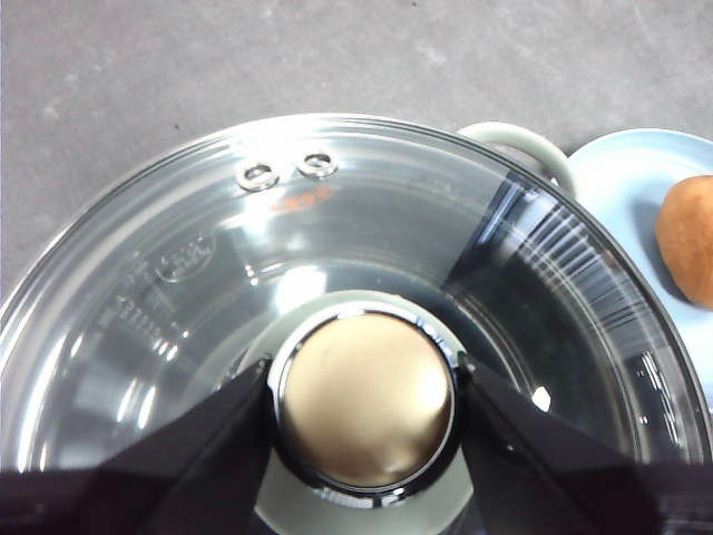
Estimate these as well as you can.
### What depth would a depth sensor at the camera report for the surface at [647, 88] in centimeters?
41.0 cm.

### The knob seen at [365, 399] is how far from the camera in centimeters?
11.3 cm.

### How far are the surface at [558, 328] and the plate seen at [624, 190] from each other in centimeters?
20.9 cm.

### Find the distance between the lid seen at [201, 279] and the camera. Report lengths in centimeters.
20.9 cm.

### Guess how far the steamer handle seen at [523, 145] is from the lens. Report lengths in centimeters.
22.9 cm.

